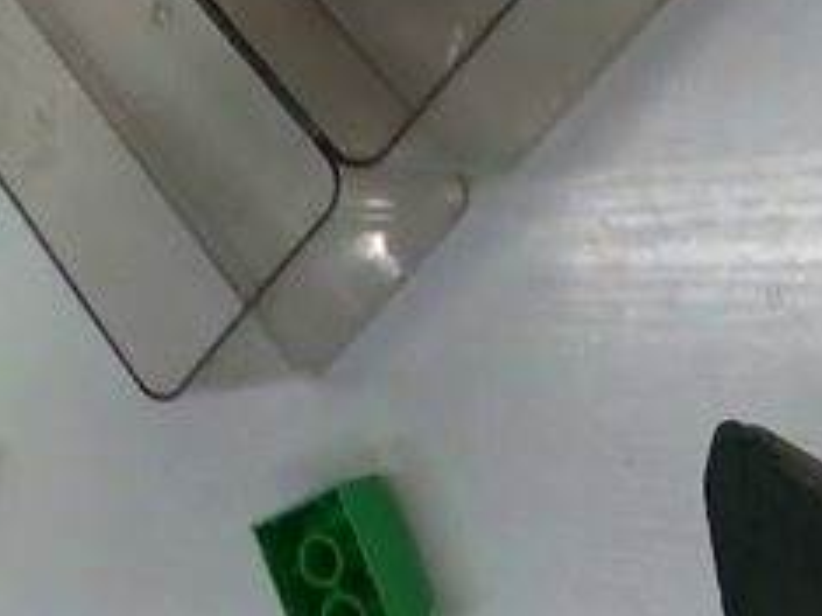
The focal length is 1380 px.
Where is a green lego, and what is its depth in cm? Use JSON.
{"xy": [337, 551], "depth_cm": 34.6}
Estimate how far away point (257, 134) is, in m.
0.38
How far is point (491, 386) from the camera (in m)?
0.34
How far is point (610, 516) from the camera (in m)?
0.33
